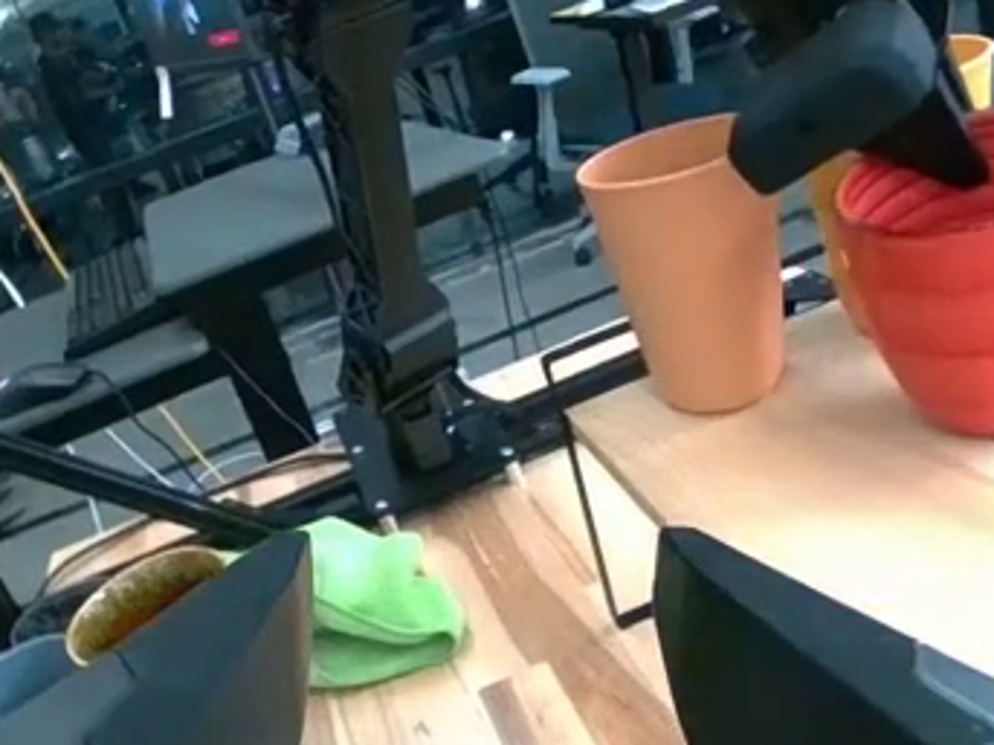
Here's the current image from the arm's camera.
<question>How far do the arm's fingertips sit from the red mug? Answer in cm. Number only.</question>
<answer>29.4</answer>
